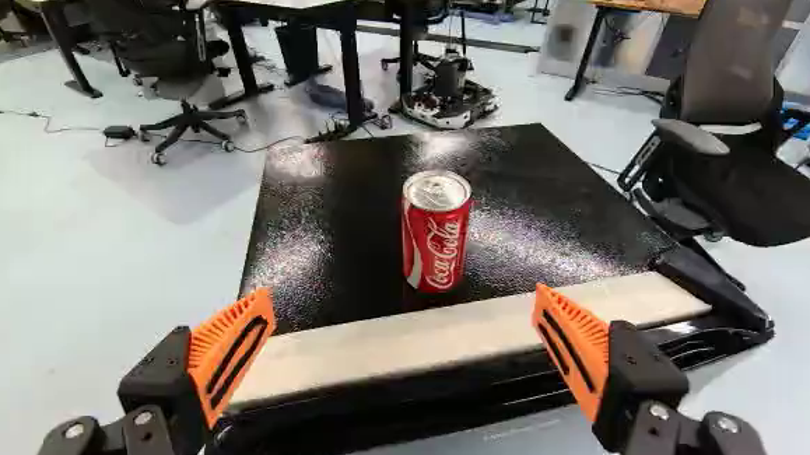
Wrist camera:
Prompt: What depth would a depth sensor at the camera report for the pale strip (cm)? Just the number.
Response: 28.6

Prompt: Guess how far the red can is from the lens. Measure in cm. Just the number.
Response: 26.6

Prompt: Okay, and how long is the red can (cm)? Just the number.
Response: 11.2

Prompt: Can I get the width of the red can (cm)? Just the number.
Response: 5.4

